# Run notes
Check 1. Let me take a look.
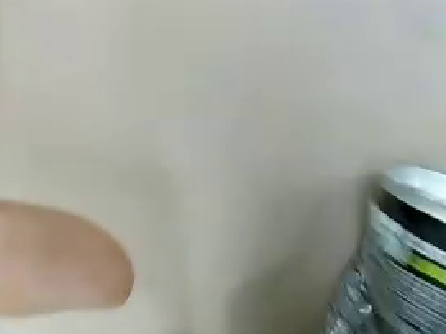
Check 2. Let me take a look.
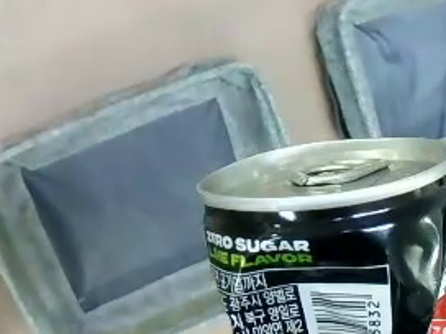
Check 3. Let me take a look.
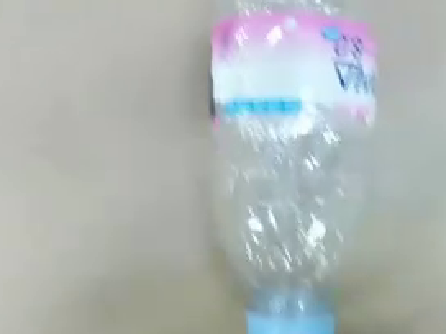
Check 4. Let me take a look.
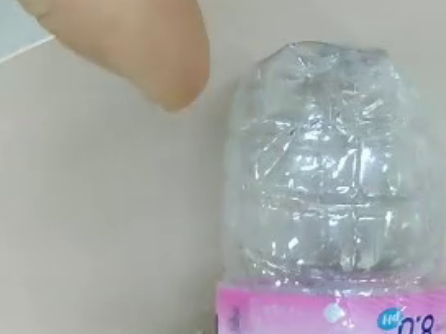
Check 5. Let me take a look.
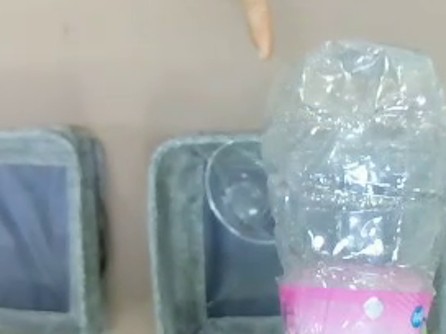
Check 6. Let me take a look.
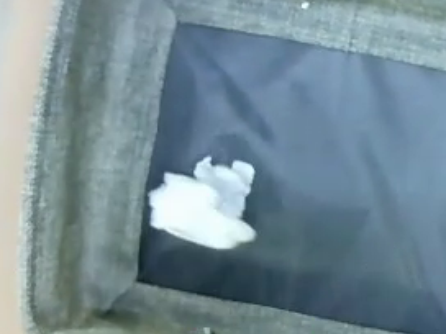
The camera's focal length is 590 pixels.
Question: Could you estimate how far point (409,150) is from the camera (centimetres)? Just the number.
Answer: 33.4

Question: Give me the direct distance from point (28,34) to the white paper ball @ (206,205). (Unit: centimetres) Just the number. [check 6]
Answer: 16.8

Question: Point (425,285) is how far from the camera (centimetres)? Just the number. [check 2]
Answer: 9.8

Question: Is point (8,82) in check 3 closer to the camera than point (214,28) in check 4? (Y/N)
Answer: N

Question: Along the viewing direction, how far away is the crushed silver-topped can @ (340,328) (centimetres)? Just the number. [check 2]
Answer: 9.7

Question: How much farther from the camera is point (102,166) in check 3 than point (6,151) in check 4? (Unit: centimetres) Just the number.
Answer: 5.8

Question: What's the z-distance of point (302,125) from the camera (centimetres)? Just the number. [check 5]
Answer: 11.5

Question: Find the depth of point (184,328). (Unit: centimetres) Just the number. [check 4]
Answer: 16.8

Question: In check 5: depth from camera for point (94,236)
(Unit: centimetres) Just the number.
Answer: 58.6

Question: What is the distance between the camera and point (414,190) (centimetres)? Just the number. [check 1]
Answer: 11.8

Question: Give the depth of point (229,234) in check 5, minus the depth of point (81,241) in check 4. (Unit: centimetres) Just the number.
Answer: 43.8

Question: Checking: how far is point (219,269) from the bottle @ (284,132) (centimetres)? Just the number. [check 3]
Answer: 7.2

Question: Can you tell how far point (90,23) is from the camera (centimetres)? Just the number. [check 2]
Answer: 56.6

